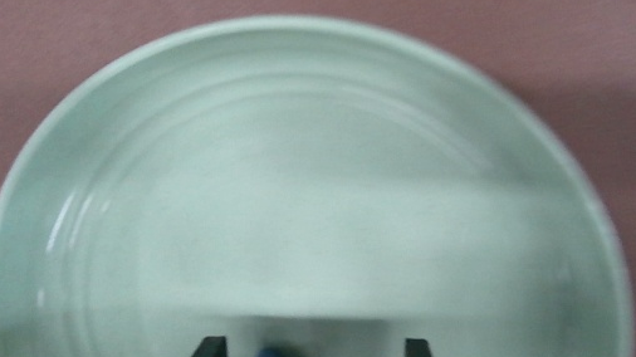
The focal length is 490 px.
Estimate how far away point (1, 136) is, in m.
0.17
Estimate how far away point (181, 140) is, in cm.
15.9
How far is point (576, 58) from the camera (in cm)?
14.9
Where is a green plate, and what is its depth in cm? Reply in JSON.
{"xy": [313, 186], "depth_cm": 16.0}
